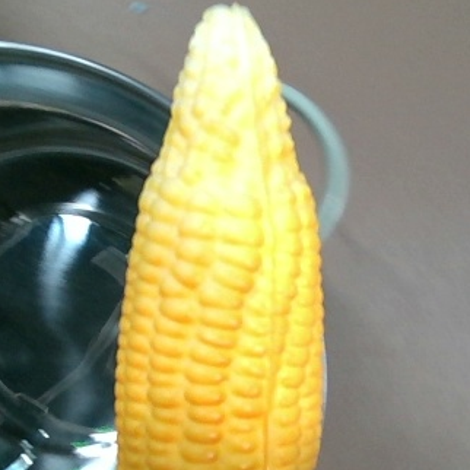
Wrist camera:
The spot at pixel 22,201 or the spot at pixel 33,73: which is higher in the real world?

the spot at pixel 33,73

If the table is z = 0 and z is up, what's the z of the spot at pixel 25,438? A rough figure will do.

2 cm

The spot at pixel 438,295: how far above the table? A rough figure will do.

0 cm

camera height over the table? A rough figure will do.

34 cm

